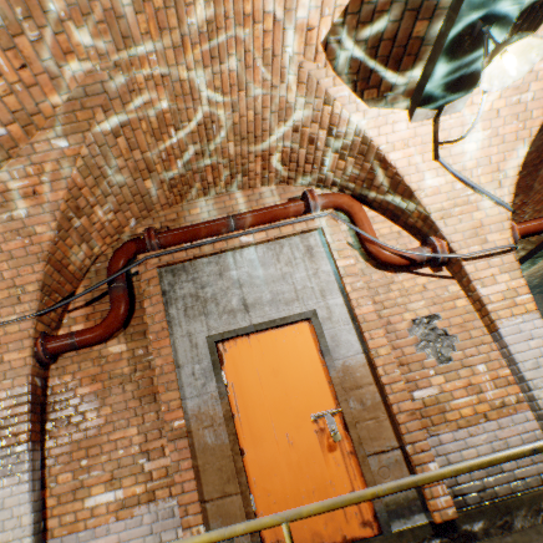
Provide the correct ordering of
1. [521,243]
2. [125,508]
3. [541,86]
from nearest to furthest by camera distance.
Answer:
[125,508], [541,86], [521,243]

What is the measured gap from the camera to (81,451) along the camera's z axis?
3.81 meters

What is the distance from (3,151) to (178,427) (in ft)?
9.96

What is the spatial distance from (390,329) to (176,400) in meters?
2.44

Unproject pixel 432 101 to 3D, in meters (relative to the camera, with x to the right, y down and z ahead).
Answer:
(1.55, -1.65, 4.17)

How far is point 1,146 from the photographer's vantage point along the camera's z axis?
133 inches

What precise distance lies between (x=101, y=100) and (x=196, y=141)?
1095 mm

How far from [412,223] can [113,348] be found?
3.76m

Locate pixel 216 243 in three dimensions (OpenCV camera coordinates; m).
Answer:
(-0.68, -0.32, 4.72)

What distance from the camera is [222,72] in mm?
3698

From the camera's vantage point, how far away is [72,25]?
9.62 ft

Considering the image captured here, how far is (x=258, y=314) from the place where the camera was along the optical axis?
4.44 meters

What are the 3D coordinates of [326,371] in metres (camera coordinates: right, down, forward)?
(0.56, 1.07, 4.21)

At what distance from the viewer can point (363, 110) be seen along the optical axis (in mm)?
4189

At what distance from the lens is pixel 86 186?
3967 millimetres

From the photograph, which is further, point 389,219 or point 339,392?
point 389,219

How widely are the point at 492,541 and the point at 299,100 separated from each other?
14.4ft

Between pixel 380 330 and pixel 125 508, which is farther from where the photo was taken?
pixel 380 330

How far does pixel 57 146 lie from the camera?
3578mm

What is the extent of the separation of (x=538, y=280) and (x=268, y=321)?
13.6 meters

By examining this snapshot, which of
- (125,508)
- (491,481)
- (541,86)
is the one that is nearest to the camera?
(125,508)

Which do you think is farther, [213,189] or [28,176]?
[213,189]

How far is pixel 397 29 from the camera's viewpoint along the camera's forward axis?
11.8 ft
